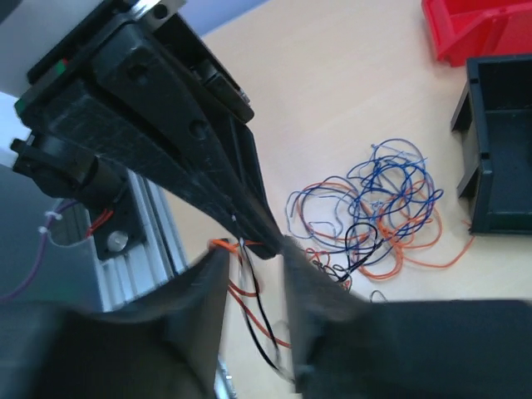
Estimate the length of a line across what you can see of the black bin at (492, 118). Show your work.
Real size ≈ 17.9 cm
Opposite edges: (491, 57), (491, 233)
Size in the image = 233 − 57 = 176 px
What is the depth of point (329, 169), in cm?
41.1
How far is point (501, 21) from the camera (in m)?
0.359
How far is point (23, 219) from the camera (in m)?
0.510
